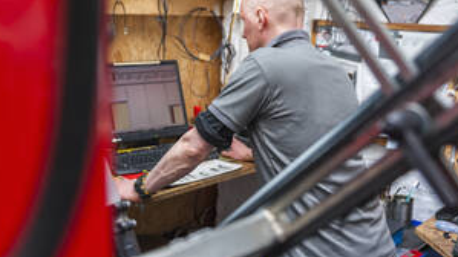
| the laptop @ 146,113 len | 0.4 meters |
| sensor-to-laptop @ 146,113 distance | 2.5 meters |
